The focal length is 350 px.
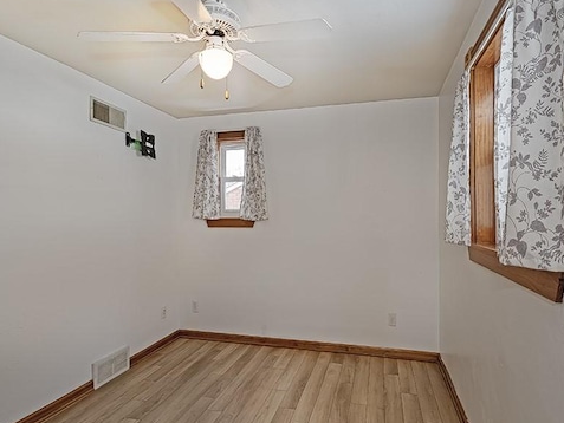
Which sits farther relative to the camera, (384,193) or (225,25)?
(384,193)

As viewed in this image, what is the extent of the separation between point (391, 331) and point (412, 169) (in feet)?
4.93

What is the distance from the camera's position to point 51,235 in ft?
7.93

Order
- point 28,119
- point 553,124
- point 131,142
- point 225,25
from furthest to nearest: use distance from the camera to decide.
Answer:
point 131,142, point 28,119, point 225,25, point 553,124

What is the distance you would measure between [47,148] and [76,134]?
0.88ft

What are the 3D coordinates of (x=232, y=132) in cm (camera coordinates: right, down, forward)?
(-51, -82, 367)

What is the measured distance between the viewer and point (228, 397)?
2.56 m

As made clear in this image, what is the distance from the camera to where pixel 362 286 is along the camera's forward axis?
10.7 feet

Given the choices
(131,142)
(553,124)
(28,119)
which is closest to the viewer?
(553,124)

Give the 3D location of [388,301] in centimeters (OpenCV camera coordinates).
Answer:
(99, 84, 322)

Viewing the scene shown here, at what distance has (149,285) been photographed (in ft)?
11.2

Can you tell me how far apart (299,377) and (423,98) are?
104 inches

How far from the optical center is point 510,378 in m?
1.38

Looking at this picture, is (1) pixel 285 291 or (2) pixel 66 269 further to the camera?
(1) pixel 285 291

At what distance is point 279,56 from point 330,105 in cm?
117

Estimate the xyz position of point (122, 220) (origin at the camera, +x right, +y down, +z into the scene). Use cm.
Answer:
(-136, 8, 306)

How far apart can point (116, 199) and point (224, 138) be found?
125 cm

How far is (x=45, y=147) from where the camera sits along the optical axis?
239 cm

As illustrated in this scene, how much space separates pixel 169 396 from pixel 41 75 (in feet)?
7.82

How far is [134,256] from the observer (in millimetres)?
3200

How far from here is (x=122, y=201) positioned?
3069mm

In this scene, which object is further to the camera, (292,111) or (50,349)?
(292,111)

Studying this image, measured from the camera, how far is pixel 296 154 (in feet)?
11.4
